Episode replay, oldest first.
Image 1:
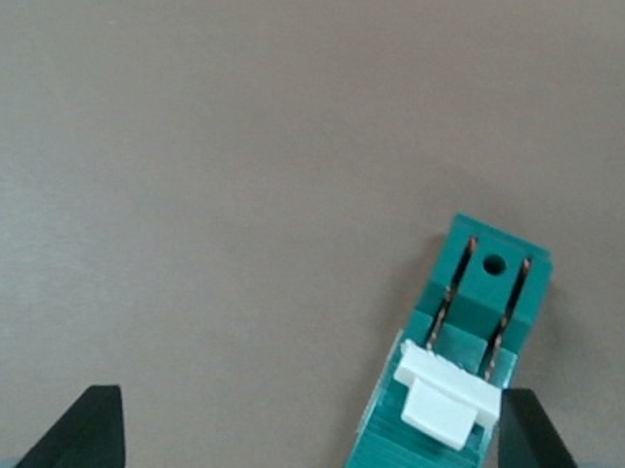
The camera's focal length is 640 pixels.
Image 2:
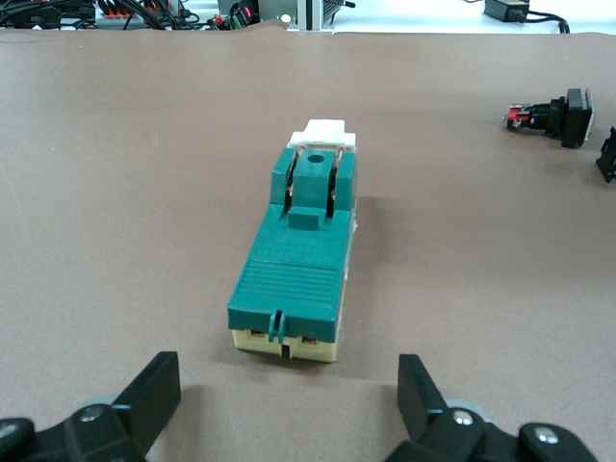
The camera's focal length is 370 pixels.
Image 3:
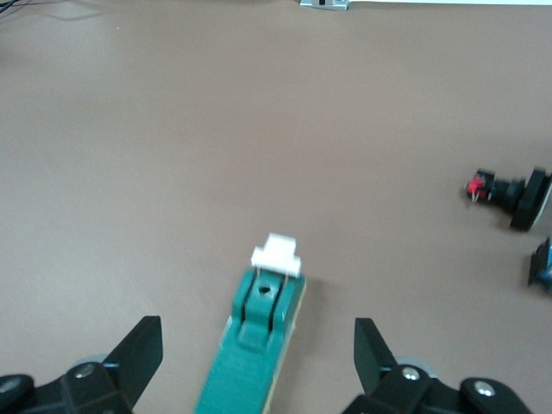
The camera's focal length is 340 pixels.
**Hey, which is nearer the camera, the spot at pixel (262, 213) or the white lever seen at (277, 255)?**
white lever seen at (277, 255)

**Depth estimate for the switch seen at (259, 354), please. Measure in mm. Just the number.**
236

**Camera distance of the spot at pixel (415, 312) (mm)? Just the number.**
272

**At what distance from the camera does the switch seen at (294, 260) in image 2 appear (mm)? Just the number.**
163

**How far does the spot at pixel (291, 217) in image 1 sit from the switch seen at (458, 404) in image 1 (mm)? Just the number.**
121

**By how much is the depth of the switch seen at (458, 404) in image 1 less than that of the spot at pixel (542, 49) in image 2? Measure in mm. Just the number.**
321

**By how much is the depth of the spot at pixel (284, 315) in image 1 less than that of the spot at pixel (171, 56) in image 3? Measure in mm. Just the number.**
246

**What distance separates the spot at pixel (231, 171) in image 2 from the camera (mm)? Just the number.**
283

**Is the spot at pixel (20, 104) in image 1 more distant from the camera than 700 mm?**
no

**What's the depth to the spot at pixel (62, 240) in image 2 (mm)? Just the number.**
223

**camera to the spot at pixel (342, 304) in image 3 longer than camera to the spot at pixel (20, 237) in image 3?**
no

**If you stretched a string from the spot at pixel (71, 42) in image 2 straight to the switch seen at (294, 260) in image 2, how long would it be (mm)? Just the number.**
681

